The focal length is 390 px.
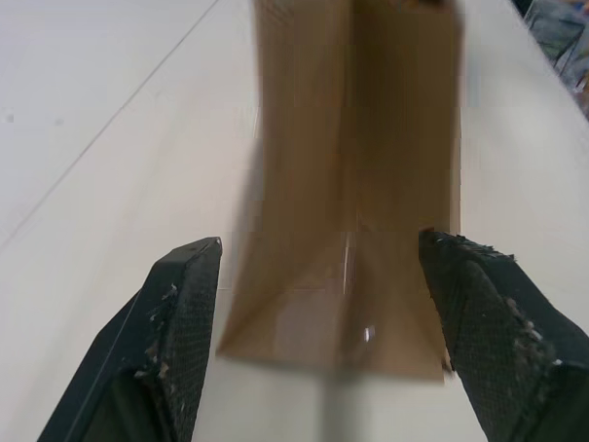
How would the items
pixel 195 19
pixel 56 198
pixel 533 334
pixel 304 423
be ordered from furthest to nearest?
pixel 195 19, pixel 56 198, pixel 304 423, pixel 533 334

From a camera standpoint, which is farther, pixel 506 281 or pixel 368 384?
pixel 368 384

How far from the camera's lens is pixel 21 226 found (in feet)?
0.765

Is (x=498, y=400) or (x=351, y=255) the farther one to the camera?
(x=351, y=255)

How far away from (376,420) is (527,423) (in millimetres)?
89

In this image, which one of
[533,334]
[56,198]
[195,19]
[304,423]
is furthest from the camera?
[195,19]

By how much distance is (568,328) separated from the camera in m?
0.060

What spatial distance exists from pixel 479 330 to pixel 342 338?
0.097 m

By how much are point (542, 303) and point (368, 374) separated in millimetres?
103

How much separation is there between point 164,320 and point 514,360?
59 mm

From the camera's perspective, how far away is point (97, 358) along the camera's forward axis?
0.201 ft

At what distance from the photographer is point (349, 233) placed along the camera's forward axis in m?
0.184

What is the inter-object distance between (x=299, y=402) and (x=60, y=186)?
21.3 centimetres

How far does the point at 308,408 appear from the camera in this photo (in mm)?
146

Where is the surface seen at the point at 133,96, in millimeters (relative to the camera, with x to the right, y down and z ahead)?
(-136, -105, 322)

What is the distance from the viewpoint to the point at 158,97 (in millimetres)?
320

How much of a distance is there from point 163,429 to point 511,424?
0.059 meters

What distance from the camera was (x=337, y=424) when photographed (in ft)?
0.469

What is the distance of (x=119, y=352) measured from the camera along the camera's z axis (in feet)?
0.200

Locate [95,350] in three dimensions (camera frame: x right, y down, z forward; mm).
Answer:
(-33, 21, 62)

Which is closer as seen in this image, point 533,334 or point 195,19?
point 533,334

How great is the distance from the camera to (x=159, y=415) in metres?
0.062

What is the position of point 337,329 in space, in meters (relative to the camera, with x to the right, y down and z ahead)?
(0.018, 0.047, 0.166)
